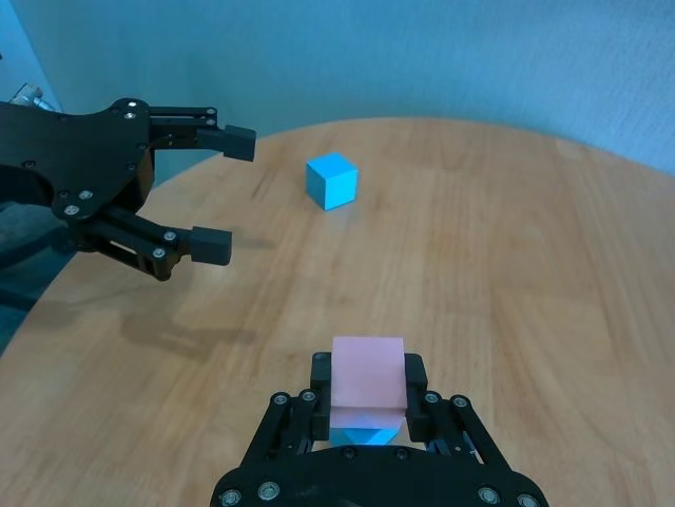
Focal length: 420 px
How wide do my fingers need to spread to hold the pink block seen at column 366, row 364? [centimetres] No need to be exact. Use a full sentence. The pink block seen at column 366, row 364 is roughly 3 cm across.
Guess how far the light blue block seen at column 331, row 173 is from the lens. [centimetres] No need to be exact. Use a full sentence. The light blue block seen at column 331, row 173 sits 32 cm from the camera.
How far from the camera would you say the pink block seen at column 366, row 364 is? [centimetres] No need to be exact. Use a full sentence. Relative to the camera, the pink block seen at column 366, row 364 sits at a depth of 17 cm.
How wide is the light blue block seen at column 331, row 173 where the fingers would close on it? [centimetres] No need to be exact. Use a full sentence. The width across the light blue block seen at column 331, row 173 works out to 4 cm.
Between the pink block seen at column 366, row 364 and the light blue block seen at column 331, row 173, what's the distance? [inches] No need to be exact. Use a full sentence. distance from the pink block seen at column 366, row 364 to the light blue block seen at column 331, row 173 is roughly 8 in
